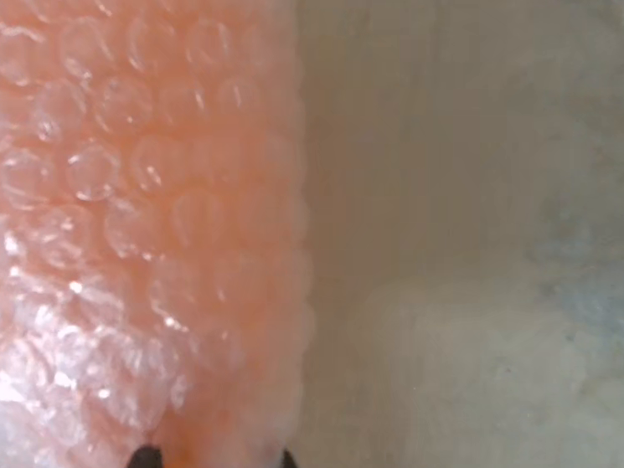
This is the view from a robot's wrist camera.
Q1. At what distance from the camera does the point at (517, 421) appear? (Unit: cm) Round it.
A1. approximately 15 cm

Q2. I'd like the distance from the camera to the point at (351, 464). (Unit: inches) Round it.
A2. approximately 6 in

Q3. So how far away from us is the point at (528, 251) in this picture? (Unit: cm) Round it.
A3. approximately 15 cm

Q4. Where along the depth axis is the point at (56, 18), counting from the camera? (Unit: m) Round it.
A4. approximately 0.09 m

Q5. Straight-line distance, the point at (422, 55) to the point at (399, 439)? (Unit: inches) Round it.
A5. approximately 4 in

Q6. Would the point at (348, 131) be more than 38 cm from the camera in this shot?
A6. nope

